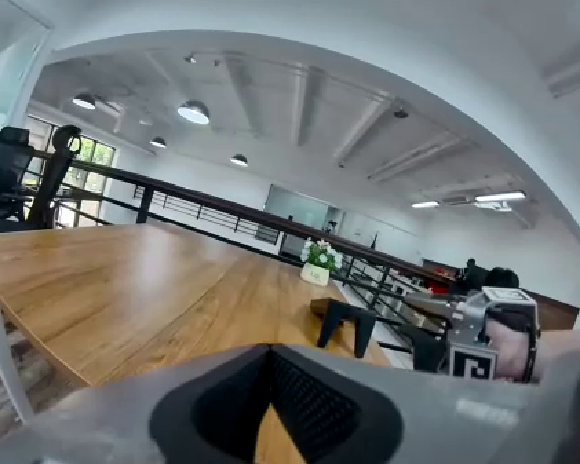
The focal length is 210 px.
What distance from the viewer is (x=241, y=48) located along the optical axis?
1.264 meters

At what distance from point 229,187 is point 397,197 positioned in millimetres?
4681

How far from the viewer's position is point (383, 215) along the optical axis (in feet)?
18.494

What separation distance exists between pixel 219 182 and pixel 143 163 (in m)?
2.453

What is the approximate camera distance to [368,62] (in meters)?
1.136

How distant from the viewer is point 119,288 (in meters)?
0.325

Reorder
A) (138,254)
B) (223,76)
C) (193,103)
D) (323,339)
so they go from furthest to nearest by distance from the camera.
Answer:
(223,76) > (193,103) > (138,254) > (323,339)

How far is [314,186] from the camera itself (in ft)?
18.189

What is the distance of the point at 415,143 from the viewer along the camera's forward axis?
12.184 ft

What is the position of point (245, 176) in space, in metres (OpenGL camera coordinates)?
(-1.160, 1.488, -5.379)

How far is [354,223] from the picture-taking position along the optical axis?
5.638 m

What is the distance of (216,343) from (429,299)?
1.105 ft

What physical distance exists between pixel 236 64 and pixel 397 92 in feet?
10.024

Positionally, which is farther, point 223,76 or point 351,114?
point 351,114

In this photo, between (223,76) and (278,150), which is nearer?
(223,76)

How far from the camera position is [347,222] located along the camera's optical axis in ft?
18.470

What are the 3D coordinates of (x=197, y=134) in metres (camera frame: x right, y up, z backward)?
(-2.539, 2.796, -5.185)

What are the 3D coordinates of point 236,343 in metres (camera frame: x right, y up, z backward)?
(-0.090, -0.195, -0.326)

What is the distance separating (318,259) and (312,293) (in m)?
0.167

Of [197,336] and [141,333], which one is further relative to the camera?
[197,336]

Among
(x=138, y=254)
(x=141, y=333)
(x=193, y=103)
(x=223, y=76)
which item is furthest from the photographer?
(x=223, y=76)

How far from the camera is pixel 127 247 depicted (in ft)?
1.735

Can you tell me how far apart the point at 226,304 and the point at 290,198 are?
5237mm
